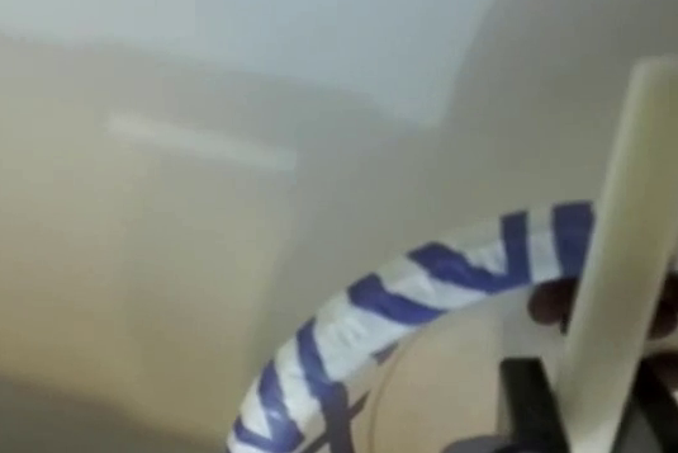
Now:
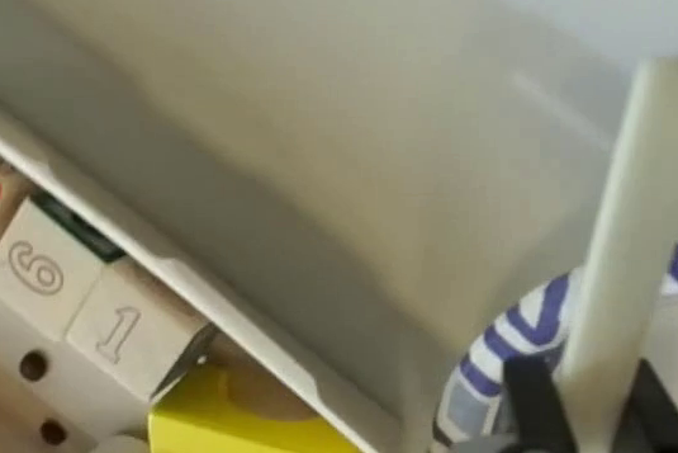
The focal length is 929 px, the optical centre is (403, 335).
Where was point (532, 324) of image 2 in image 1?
[267, 434]
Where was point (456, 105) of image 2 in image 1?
[78, 191]
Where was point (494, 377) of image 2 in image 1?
out of view
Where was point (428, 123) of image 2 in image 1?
[61, 224]
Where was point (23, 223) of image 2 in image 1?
out of view
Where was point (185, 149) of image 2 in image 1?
out of view
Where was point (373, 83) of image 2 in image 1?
out of view
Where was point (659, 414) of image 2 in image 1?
on the gripper
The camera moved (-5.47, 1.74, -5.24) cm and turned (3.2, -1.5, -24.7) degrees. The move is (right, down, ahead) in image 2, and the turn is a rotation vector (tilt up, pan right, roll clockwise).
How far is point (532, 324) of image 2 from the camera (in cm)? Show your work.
Match in image 1: (267, 434)
Lens distortion: small
With the camera's turn undone = (267, 434) rotated by (-3.2, 1.5, 24.7) degrees = (250, 424)
Parallax in x = 250 - 532 = -282 px
Pixels from centre = 250 - 403 = -153 px
Depth = (focal length * move right - pixels from centre * move ahead) / parallax = (929 * (-5.47) - (-153) * (-5.24)) / (-282) = (-5081.63 - 801.72) / (-282) = -5883.35 / (-282) = 20.9 cm
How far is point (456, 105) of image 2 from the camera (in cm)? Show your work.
Match in image 1: (78, 191)
Lens distortion: small
With the camera's turn undone = (78, 191) rotated by (-3.2, 1.5, 24.7) degrees = (185, 128)
Parallax in x = 185 - 456 = -271 px
Pixels from centre = 185 - 403 = -218 px
Depth = (focal length * move right - pixels from centre * move ahead) / parallax = (929 * (-5.47) - (-218) * (-5.24)) / (-271) = (-5081.63 - 1142.32) / (-271) = -6223.95 / (-271) = 23.0 cm
